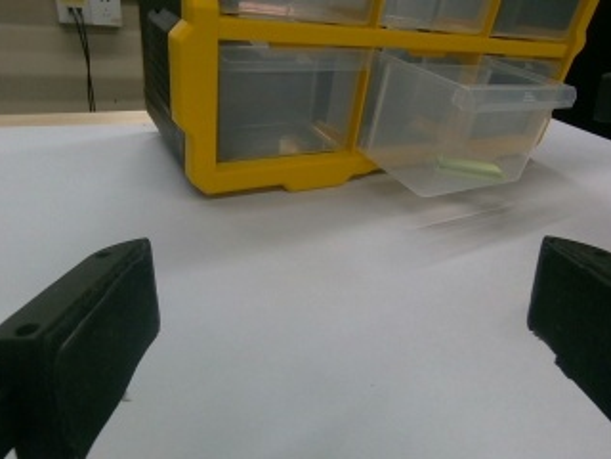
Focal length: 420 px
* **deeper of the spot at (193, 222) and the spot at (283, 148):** the spot at (283, 148)
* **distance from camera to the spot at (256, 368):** 0.184 metres
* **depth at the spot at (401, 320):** 0.222 metres
